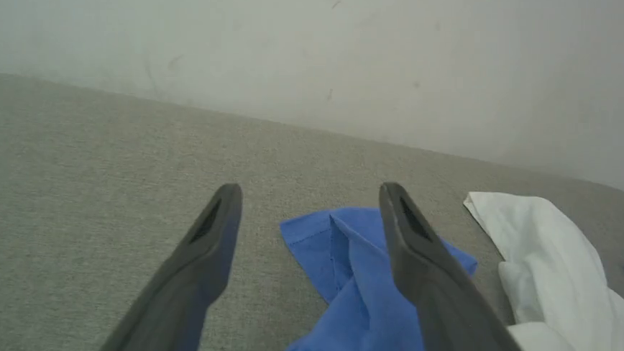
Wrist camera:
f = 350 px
Q: Depth to the point at (1,137), please.
Options: 0.171 meters | 0.284 meters
A: 0.284 meters
Q: Along the viewing direction, how far away is the point at (571,306)?
Options: 1.017 meters | 0.236 meters | 0.625 meters | 0.384 meters
A: 0.236 meters
Q: How big is the depth gap between the point at (157,248) and the point at (156,304)?
Options: 0.358 meters | 0.244 meters | 0.166 meters
A: 0.166 meters
